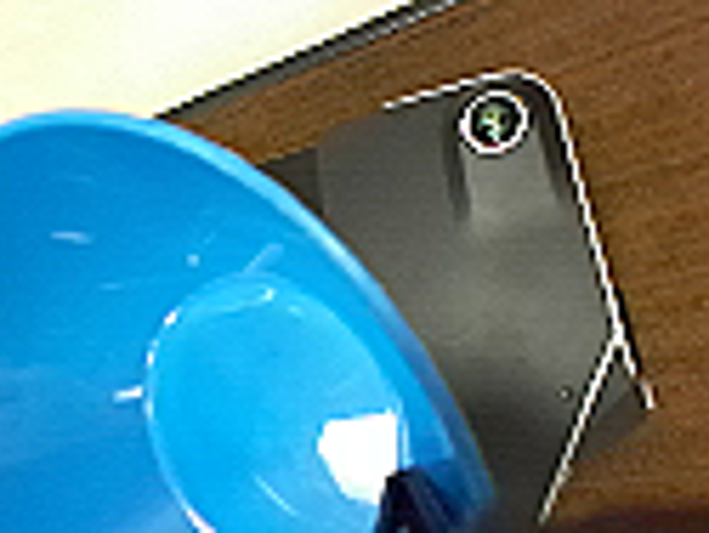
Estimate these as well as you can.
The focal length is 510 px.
Which is closer to where the photo was taken from, point (99, 428) or point (411, 433)?
Answer:
point (411, 433)
How much more remote from the camera is point (450, 320) than point (348, 377) (inches)? Number only.
Answer:
10.6
What's the range from the camera to point (575, 416) (inches)? Number only.
Answer:
14.9
Estimate how far from the lens point (36, 138) is. Measure in inches. Number only.
Answer:
5.1
Find the depth of point (25, 167). Measure in inches. Number only.
Answer:
5.5
What distance separates point (450, 320) from point (348, 377) (inches)? Number only.
Answer:
11.1
distance from point (411, 433) to point (575, 416) (inches)? Number only.
Answer:
11.1
